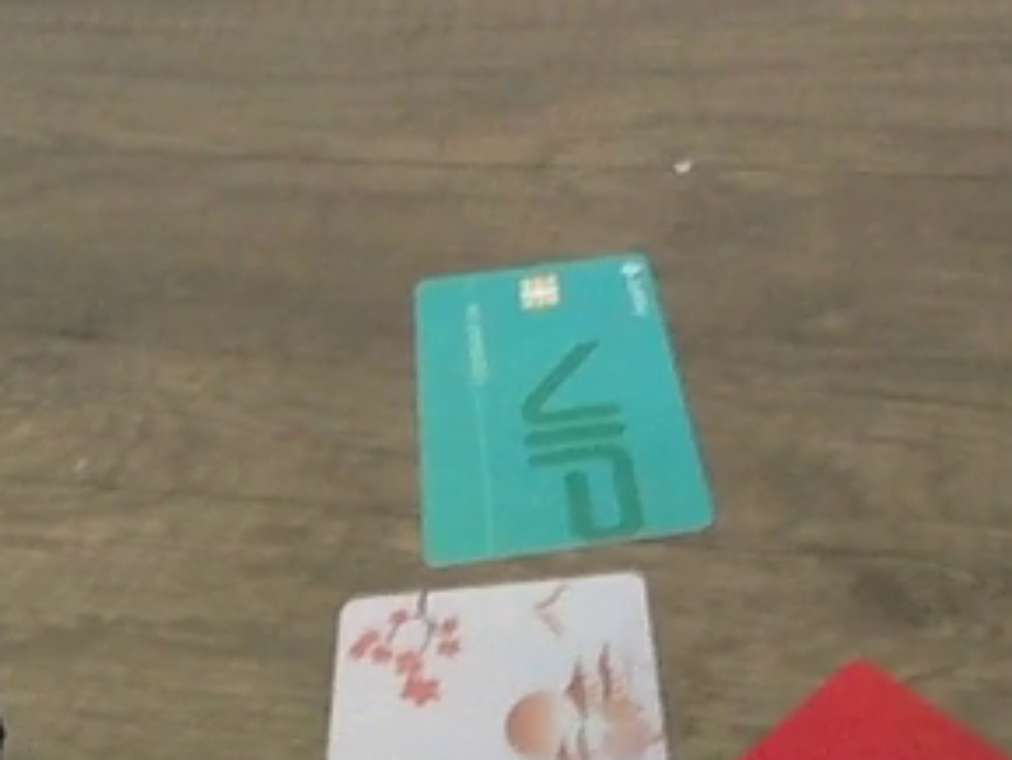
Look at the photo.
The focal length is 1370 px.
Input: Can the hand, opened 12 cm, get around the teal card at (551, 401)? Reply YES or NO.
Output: YES
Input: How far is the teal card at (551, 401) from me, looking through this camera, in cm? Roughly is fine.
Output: 28 cm
